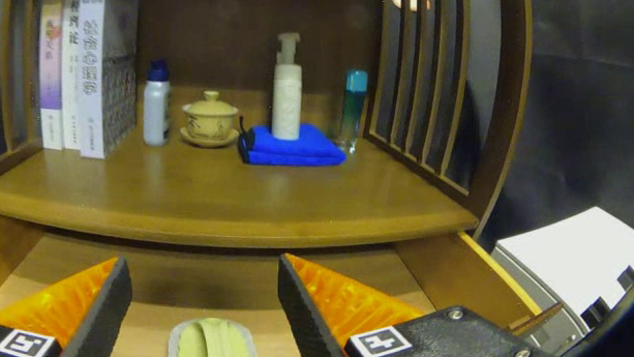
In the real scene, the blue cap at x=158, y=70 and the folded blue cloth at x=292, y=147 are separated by 21.9 cm, point to point.
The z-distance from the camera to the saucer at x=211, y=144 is 45.7 cm.
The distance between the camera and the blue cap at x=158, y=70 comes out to 39.4 cm.
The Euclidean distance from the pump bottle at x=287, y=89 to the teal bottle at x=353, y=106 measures 11.4 cm.
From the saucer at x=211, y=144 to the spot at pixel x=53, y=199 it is 24.6 cm.
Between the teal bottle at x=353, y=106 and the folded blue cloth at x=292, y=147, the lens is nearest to the folded blue cloth.
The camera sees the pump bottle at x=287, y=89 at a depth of 49.5 cm.
